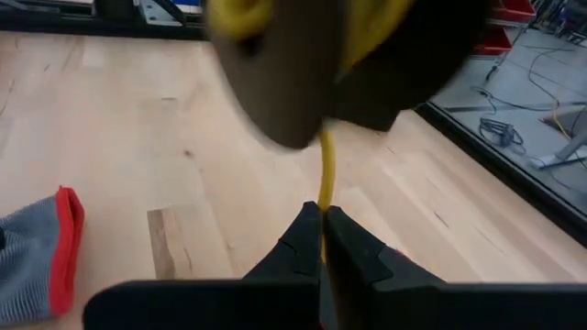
**How far from the spot at pixel (117, 142) is the point at pixel (303, 83) in centimeters? Roughly is fine.**
25

**Find out if the point at pixel (303, 83) is farther than 4.2 cm from the camera
(Y/N)**
Y

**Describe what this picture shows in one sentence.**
A close, partly blurred view from a gripper shows a light wooden tabletop with a grey cloth item edged in red on the left, a dark blurry object with yellow parts hanging in front, and cables on a grey surface at the right.

**dist the spot at pixel (503, 167) to the spot at pixel (537, 260) in centimeters? Roughly is fine.**
12

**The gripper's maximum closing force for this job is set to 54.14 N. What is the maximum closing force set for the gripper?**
54.14 N

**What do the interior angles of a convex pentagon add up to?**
The interior angles of a convex pentagon add up to 540 degrees.

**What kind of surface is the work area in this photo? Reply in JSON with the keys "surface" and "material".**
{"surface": "tabletop", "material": "light wood"}

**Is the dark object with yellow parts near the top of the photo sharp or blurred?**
The dark object with yellow parts is blurred.

